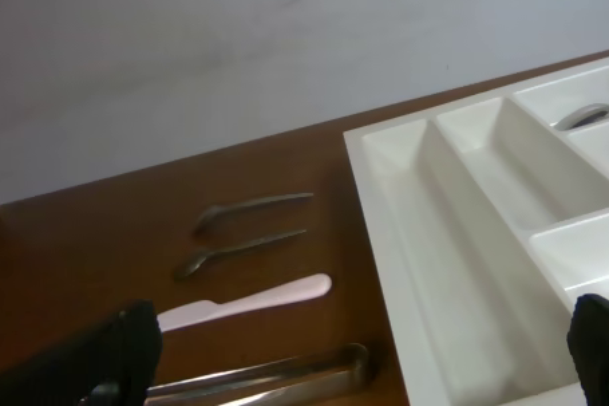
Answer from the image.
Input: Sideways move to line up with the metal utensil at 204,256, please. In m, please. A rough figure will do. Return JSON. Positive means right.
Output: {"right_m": -0.16}
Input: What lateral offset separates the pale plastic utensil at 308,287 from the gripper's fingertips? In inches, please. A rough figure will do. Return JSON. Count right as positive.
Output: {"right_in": -2}
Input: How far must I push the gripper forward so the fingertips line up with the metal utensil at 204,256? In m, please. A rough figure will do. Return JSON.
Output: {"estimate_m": 0.26}
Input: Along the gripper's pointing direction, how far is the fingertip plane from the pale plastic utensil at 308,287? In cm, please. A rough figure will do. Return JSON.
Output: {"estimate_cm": 19}
